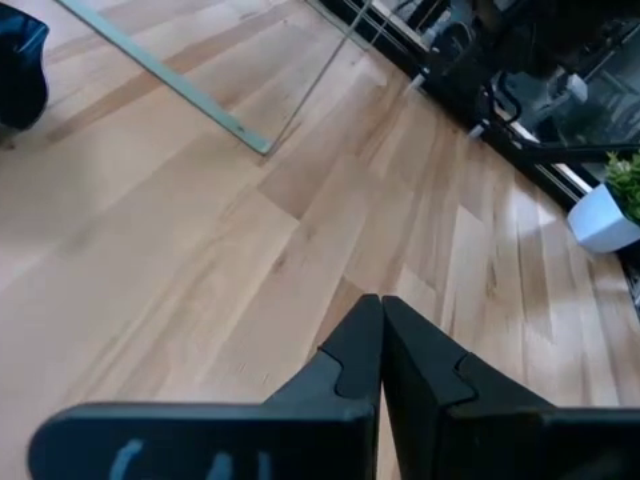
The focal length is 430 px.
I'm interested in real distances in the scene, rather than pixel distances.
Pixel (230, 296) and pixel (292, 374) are 5 cm apart.
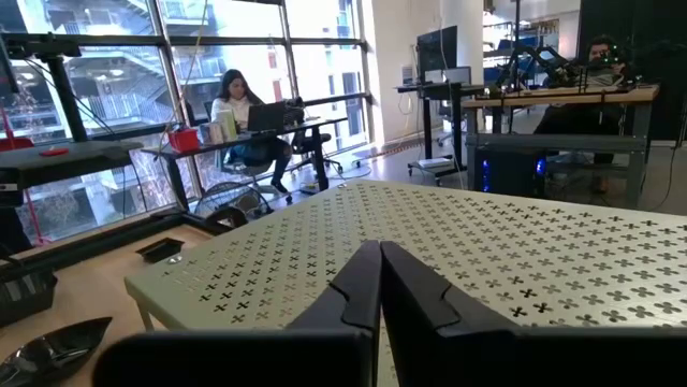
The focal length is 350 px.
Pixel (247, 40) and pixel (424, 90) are 208 cm apart.
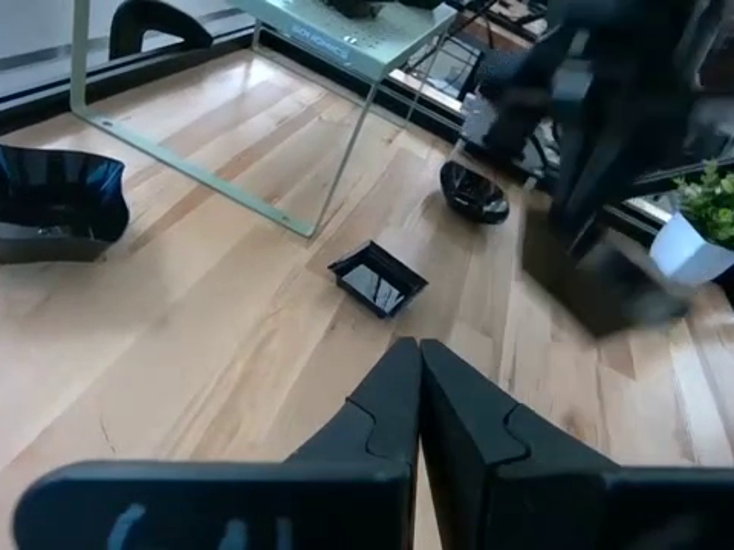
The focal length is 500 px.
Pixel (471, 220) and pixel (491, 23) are 130 cm apart.
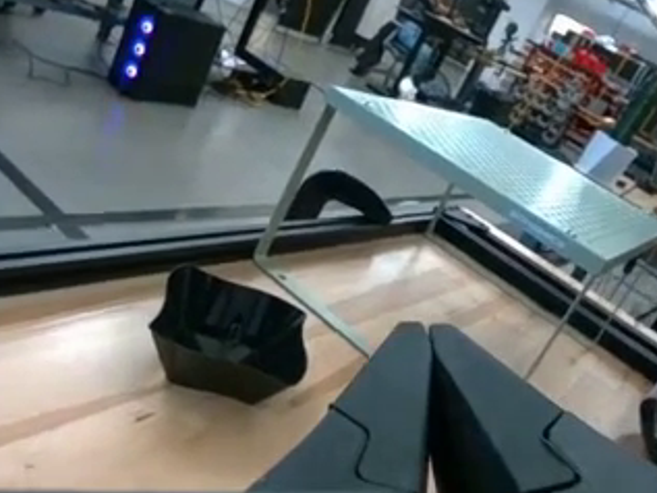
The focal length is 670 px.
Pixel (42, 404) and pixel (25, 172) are 233 cm apart.
